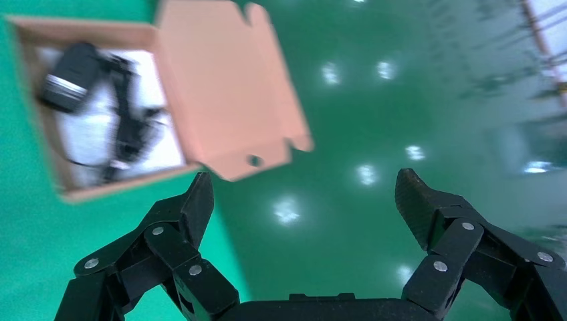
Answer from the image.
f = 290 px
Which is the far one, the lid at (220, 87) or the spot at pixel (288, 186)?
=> the spot at pixel (288, 186)
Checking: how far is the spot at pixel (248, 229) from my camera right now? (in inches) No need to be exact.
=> approx. 21 inches
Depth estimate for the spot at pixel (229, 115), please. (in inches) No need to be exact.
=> approx. 20 inches
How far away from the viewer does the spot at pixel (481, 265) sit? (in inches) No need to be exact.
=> approx. 4 inches
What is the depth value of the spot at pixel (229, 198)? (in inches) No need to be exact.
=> approx. 21 inches
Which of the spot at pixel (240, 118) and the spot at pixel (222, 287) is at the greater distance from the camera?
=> the spot at pixel (240, 118)
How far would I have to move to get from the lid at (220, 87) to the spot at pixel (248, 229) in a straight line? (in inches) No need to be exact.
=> approx. 10 inches
